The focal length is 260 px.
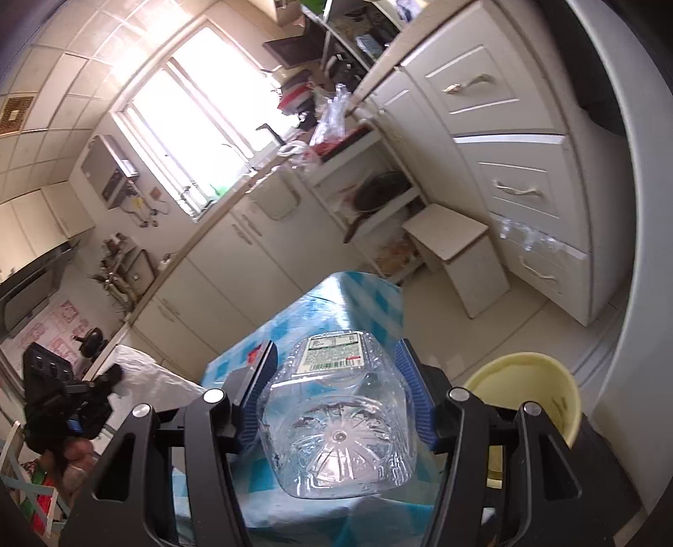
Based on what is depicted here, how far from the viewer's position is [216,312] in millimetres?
1378

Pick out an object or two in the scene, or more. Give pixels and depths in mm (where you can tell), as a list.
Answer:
- yellow bin (542, 391): 331 mm
- clear plastic bottle (336, 416)

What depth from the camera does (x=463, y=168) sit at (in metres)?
0.562

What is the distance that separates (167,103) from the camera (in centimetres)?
128.5

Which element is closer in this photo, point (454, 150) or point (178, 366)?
point (454, 150)

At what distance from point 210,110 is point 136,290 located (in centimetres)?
149.4

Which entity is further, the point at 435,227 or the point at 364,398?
the point at 435,227

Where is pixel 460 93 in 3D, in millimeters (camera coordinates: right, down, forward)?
(228, -349, 342)

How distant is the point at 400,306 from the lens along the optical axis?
29.41 inches

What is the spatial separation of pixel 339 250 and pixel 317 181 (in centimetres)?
43.5

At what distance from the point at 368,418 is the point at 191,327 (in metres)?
1.616

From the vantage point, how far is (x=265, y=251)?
1256 mm

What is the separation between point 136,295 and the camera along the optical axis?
1625 mm

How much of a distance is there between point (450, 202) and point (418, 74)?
50.0 centimetres

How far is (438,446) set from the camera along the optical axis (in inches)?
2.47

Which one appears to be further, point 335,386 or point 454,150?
point 454,150

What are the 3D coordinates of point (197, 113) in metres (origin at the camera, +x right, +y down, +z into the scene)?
(-1.017, -1.223, 1.376)

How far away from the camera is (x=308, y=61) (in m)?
1.060
